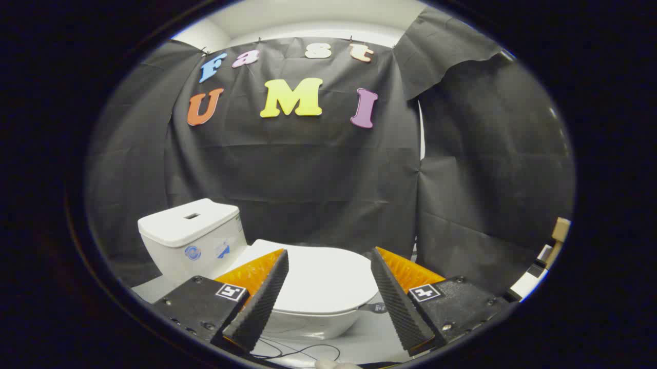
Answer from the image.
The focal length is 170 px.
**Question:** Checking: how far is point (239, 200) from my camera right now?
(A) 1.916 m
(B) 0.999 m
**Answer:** (B)

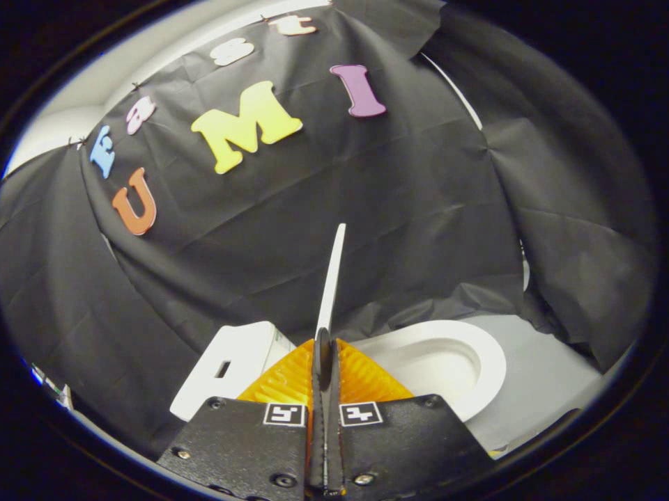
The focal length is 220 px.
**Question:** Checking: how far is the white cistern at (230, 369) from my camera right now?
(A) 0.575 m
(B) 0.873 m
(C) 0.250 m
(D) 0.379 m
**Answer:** (D)

